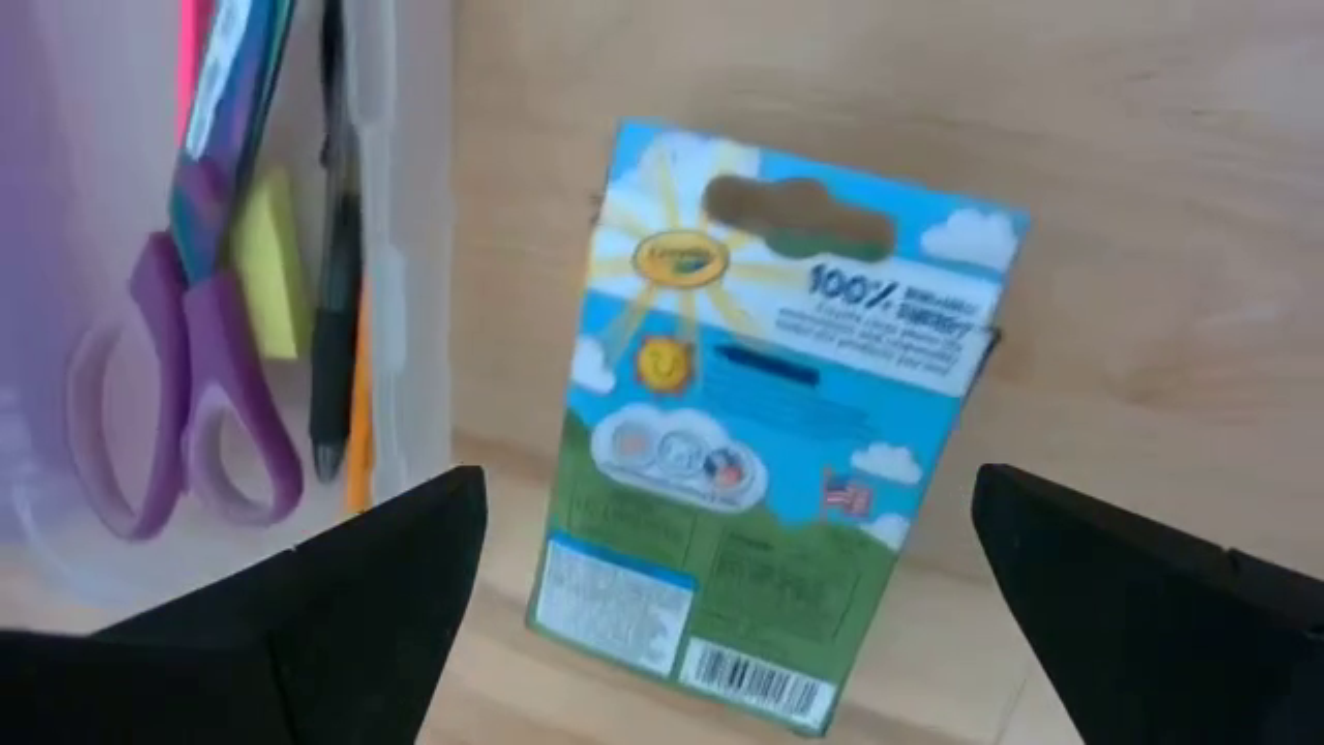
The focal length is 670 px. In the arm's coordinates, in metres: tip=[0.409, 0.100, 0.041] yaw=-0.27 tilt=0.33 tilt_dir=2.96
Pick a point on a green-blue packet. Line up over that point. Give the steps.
Green-blue packet: at (776, 448)
Going straight down, the gripper lands at: (750, 445)
Gap right in the image ≈ 0.005 m
Gap up in the image ≈ 0.000 m
Image right, in the arm's axes = (cos(yaw), sin(yaw)) = (cos(-0.27), sin(-0.27)) = (0.964, -0.267)
Image up, in the arm's axes = (-sin(yaw), cos(yaw)) = (0.267, 0.964)
Move = gap right × image right + gap up × image up = 0.005 × (0.964, -0.267) + 0.000 × (0.267, 0.964) = (0.005, -0.001) m
Goal = tip + move = (0.409, 0.100) + (0.005, -0.001) = (0.414, 0.099) m
Length of the move = √(0.005² + (-0.001)²) = 0.005 m
Lined up already (within 0.02 m)? 0.005 < 0.02, so yes
